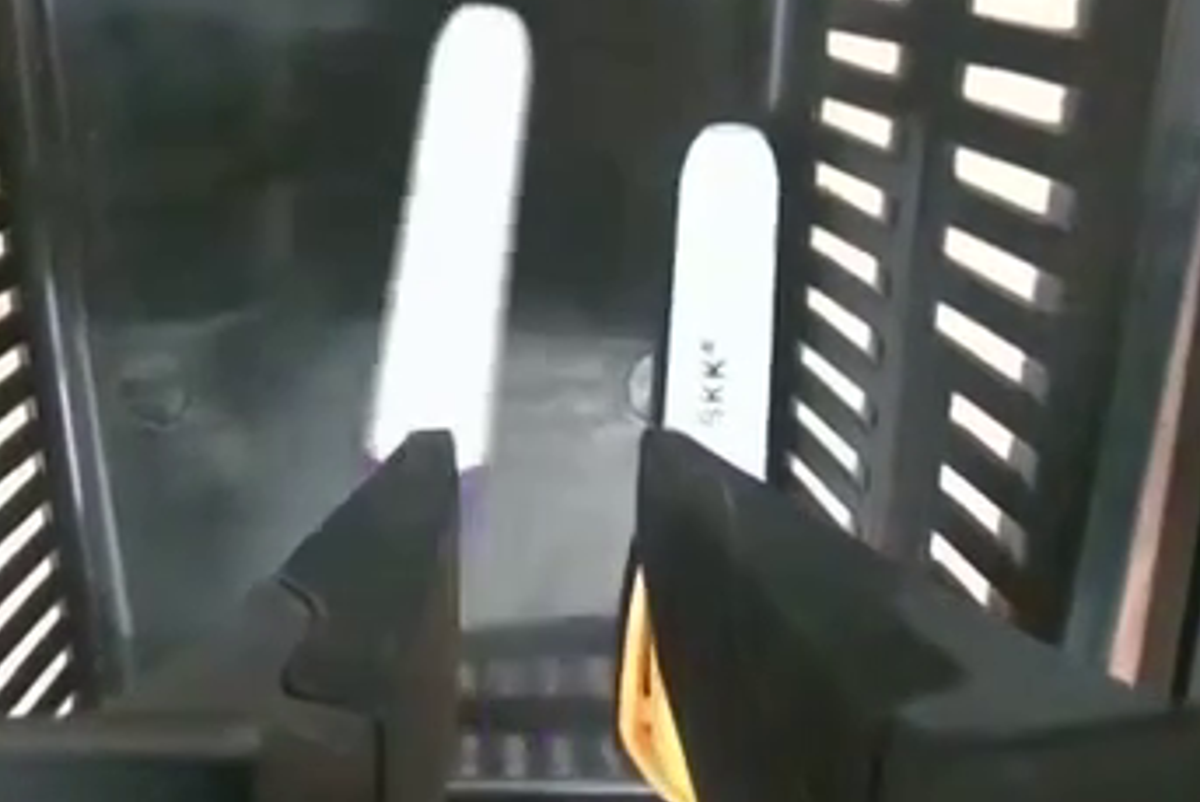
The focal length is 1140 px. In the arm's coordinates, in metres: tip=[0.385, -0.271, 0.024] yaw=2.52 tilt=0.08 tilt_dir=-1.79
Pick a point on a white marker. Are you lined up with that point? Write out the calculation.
White marker: at (446, 288)
Spot straight below the gripper: (532, 359)
Error right in the image ≈ -0.010 m
Error up in the image ≈ 0.009 m
Image right, in the arm's axes = (cos(yaw), sin(yaw)) = (cos(2.52), sin(2.52)) = (-0.813, 0.582)
Image up, in the arm's axes = (-sin(yaw), cos(yaw)) = (-0.582, -0.813)
Move = error right × image right + error up × image up = -0.010 × (-0.813, 0.582) + 0.009 × (-0.582, -0.813) = (0.003, -0.013) m
New position = tip + move = (0.385, -0.271) + (0.003, -0.013) = (0.388, -0.284) m
Length of the move = √(0.003² + (-0.013)²) = 0.013 m
Lined up (within 0.02 m)? 0.013 < 0.02, so yes
